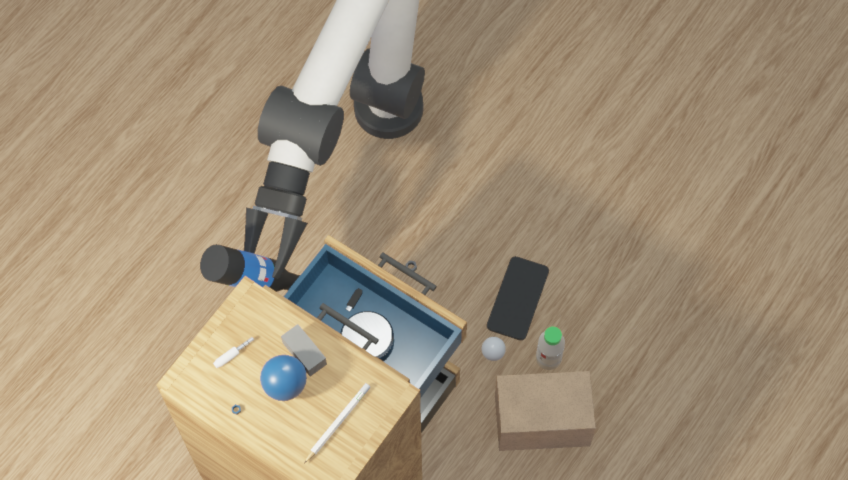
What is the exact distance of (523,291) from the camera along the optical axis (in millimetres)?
2712

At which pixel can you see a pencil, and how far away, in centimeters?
(338, 421), 213.5 centimeters

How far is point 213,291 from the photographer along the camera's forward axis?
2725 millimetres

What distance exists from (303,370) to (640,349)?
0.78m

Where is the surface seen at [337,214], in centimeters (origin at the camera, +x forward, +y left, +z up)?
(279.2, 16.2, 4.8)

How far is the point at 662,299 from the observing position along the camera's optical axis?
271.2cm

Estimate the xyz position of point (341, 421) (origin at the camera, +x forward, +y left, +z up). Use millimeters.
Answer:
(2138, 118, -260)

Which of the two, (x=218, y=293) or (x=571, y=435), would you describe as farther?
(x=218, y=293)

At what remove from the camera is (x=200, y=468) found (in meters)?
2.49

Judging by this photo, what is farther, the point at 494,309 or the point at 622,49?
the point at 622,49

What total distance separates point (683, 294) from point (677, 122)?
362 mm

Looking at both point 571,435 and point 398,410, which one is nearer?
point 398,410

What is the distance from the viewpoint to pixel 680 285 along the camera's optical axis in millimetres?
2724

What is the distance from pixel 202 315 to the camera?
2.70 meters

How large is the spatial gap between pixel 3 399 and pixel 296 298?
620mm

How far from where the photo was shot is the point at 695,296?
2.71 meters

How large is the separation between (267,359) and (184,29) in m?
1.02

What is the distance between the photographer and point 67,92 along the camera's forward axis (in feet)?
9.55
